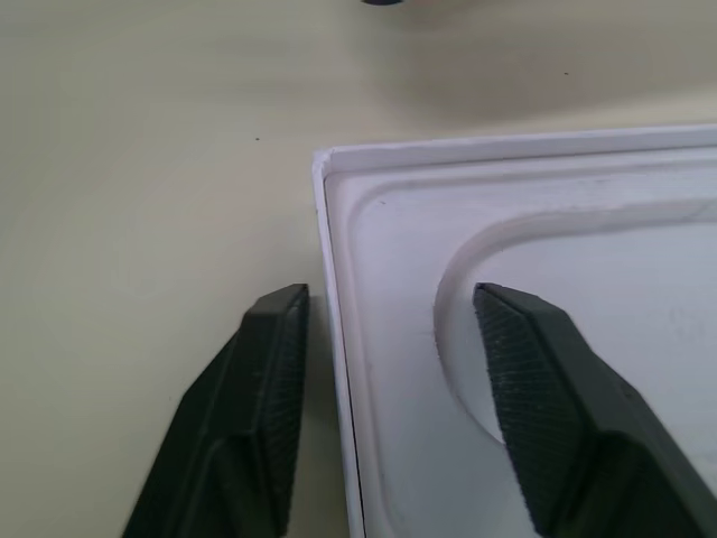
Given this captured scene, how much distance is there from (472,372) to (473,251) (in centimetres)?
3.0

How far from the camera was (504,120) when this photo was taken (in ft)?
0.425

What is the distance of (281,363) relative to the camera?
2.77 inches

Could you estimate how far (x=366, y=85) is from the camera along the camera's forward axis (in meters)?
0.131

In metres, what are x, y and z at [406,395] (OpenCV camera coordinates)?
(0.011, 0.027, 0.095)

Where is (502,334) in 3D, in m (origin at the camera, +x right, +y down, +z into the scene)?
(0.028, 0.013, 0.083)

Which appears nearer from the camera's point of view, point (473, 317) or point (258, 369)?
point (258, 369)

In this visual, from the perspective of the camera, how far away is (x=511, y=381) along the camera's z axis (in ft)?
0.259

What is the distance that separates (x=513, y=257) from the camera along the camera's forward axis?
4.42 inches

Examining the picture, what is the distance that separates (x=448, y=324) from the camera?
103 millimetres

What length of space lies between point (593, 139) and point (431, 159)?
44mm

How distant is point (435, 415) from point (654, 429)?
1.65 inches

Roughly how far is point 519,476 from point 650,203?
0.278ft

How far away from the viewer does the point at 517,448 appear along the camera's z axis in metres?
0.076

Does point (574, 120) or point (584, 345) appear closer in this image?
point (584, 345)

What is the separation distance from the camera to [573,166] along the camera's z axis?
0.389ft

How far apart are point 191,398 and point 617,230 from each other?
0.367 ft

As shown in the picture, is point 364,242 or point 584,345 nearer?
point 584,345

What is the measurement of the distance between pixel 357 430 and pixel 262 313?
0.033 m

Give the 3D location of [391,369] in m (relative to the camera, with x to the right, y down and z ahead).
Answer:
(0.008, 0.022, 0.096)

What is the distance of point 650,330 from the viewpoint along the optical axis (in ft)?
0.360
